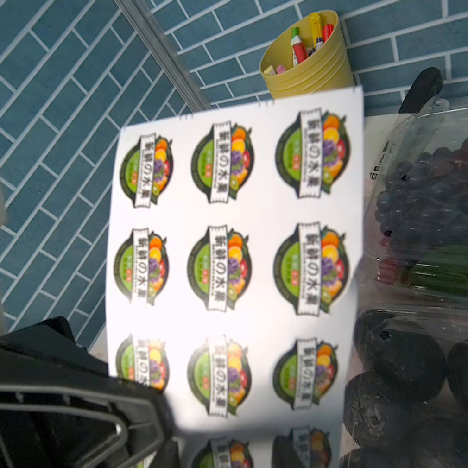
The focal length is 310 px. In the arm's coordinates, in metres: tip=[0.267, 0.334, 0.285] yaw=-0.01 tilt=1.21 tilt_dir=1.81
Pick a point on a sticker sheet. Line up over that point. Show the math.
Sticker sheet: pixel (235, 240)
Spot straight below the gripper: (219, 449)
Error right in the image ≈ 0.026 m
Error up in the image ≈ 0.042 m
Image right, in the arm's axes = (cos(yaw), sin(yaw)) = (cos(-0.01), sin(-0.01)) = (1.000, -0.010)
Image up, in the arm's axes = (-sin(yaw), cos(yaw)) = (0.010, 1.000)
Move = error right × image right + error up × image up = 0.026 × (1.000, -0.010) + 0.042 × (0.010, 1.000) = (0.026, 0.042) m
New position = tip + move = (0.267, 0.334) + (0.026, 0.042) = (0.293, 0.376) m
Length of the move = √(0.026² + 0.042²) = 0.049 m
Already lined up (within 0.02 m)? 0.049 ≥ 0.02, so no
